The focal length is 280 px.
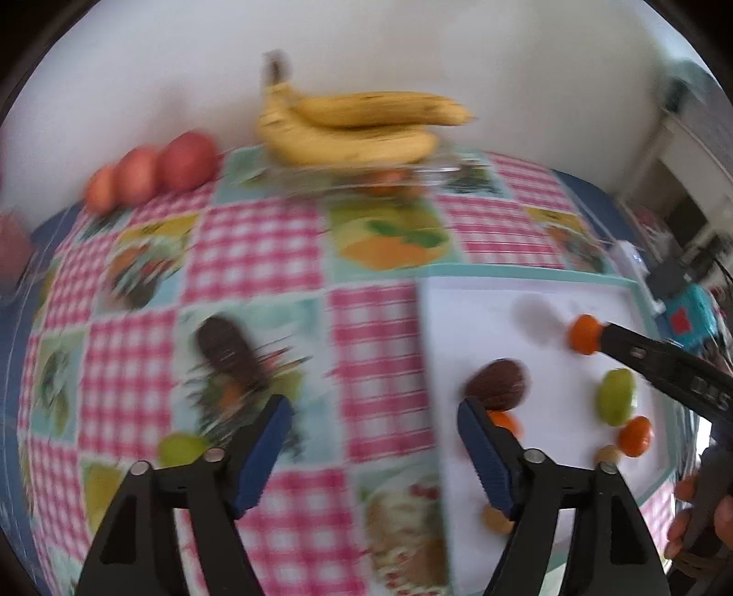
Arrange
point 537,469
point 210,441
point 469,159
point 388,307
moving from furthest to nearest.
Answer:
point 469,159
point 388,307
point 210,441
point 537,469

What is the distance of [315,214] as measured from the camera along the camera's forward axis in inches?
9.57

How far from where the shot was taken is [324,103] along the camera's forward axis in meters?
0.20

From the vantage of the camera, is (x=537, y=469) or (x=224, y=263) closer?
(x=537, y=469)

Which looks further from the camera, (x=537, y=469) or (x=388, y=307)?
(x=388, y=307)

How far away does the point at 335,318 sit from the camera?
0.20 m

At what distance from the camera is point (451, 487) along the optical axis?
5.97 inches

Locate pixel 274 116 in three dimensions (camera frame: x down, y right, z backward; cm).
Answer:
(-17.3, -8.1, -17.9)

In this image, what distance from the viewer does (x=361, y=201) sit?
256 millimetres

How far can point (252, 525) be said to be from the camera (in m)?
0.13

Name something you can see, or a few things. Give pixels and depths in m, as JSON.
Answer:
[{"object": "green fruit", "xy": [180, 448], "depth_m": 0.122}]

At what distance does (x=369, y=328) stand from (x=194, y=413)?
140 mm

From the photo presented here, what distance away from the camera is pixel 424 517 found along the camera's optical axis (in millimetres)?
146

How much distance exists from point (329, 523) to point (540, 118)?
54.8 centimetres

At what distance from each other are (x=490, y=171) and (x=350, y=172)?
228 millimetres

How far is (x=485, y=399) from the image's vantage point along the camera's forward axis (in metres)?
0.16

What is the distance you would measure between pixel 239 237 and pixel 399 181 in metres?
0.15

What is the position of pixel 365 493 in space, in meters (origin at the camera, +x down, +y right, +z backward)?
(0.105, -0.004, -0.151)
